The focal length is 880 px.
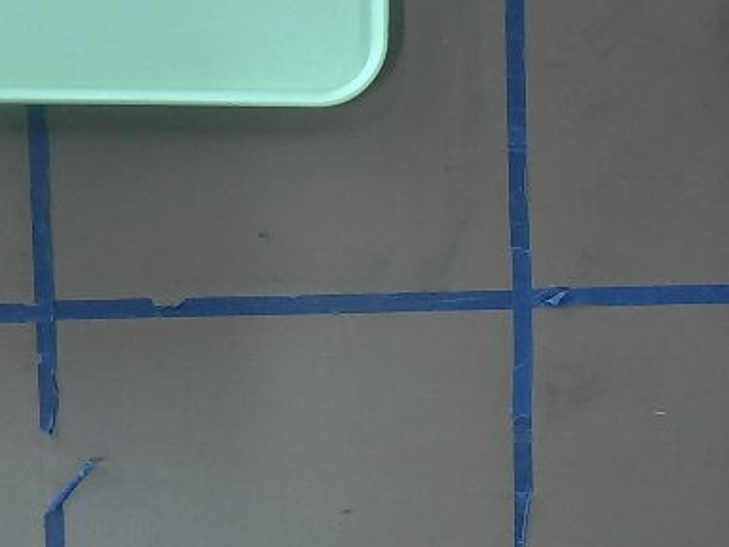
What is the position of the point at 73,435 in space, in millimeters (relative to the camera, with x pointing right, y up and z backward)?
(-149, -84, -467)

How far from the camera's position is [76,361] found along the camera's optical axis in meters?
0.466

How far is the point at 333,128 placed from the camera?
456mm

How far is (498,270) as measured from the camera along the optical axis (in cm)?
45.1

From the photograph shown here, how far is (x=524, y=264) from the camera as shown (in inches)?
17.70

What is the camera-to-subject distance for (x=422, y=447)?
0.454m

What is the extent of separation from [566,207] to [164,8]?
225 millimetres

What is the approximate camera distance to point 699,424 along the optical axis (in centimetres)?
44.4

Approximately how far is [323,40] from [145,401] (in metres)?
0.205

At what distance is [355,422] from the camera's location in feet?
1.498

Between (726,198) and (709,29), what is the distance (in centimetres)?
8.6

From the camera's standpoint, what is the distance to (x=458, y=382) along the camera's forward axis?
453 mm

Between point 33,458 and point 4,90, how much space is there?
18.6cm

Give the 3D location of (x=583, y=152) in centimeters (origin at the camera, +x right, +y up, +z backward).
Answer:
(11.2, 6.2, -44.7)

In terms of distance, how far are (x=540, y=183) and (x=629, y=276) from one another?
6.7 cm

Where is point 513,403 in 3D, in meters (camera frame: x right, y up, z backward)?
(0.077, -0.068, -0.451)

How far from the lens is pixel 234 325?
0.460 m

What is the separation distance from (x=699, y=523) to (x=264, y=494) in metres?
0.229
